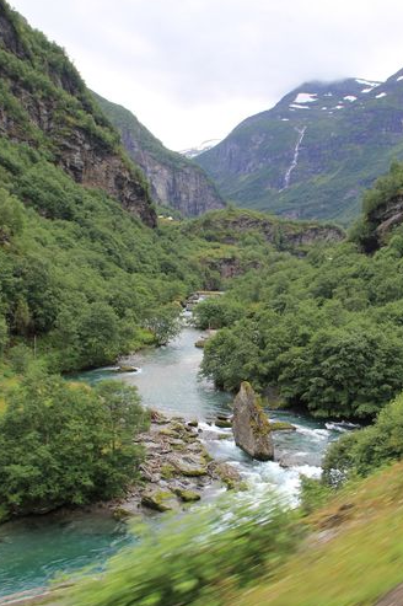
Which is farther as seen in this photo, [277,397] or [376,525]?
[277,397]

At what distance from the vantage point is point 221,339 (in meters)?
61.6

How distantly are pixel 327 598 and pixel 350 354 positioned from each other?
45.3 m

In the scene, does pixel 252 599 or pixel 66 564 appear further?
pixel 66 564

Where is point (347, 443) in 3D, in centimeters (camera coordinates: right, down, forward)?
(766, 738, 2601)

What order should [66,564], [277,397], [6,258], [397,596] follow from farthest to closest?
1. [6,258]
2. [277,397]
3. [66,564]
4. [397,596]

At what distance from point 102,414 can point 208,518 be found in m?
27.1

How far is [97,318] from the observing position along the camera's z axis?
70.2 m

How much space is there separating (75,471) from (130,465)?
3367 millimetres

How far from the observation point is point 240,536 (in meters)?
6.29

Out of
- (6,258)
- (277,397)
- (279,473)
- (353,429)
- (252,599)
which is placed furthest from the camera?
(6,258)

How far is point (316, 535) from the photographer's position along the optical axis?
7820mm

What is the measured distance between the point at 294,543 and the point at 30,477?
24.6 metres

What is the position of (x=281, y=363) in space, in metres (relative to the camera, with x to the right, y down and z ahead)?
(8.71, 6.55, 54.01)

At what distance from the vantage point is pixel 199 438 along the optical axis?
4203 cm

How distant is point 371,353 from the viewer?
4811 cm

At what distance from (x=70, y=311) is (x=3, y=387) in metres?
25.2

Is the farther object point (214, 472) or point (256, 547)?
point (214, 472)

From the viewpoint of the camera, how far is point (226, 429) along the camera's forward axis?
145 ft

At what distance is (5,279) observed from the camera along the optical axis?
236 feet

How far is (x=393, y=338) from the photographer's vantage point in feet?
163

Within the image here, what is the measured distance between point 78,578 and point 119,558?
701 millimetres

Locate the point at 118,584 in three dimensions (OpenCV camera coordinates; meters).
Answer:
(-0.87, 2.97, 5.35)
